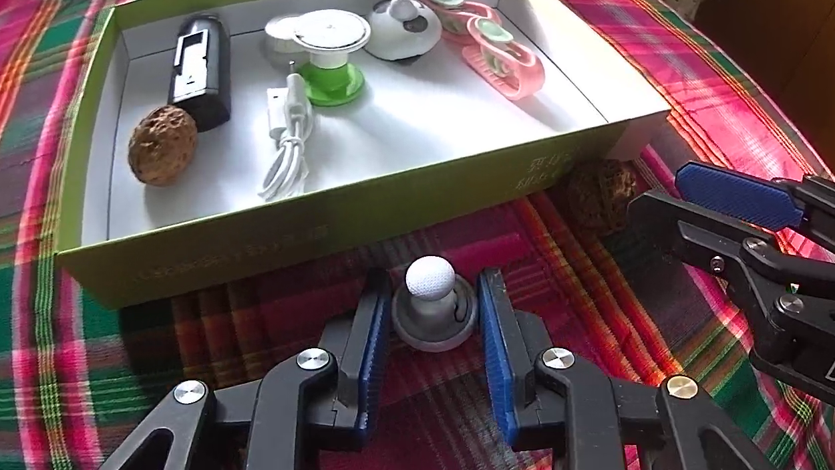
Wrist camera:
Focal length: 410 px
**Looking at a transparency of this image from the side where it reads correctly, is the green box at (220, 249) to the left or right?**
Left

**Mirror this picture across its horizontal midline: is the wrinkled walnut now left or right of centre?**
Right

